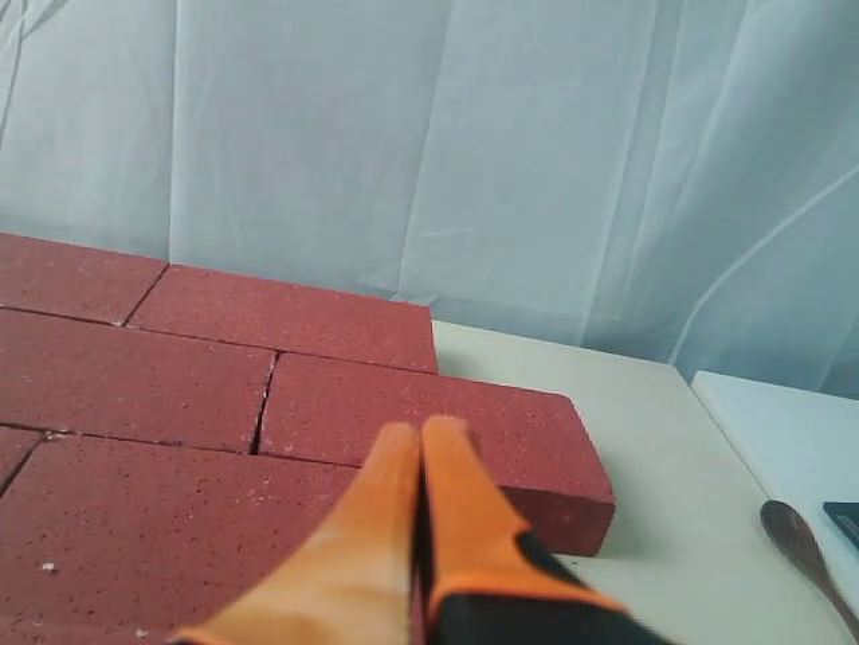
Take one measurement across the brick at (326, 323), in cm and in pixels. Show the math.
Real size ~ 23.2 cm
Opposite edges: (150, 295), (432, 340)
Size in the image = sqrt((432 - 150)**2 + (340 - 295)**2) = 286 px
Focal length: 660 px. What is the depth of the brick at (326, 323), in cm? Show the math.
Depth = focal length * real size / size in the image = 660 * 23.2 / 286 = 53.5 cm
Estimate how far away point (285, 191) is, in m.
0.686
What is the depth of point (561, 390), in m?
0.646
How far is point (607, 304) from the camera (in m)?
0.751
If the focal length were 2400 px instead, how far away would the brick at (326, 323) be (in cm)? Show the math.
Depth = focal length * real size / size in the image = 2400 * 23.2 / 286 = 194.7 cm
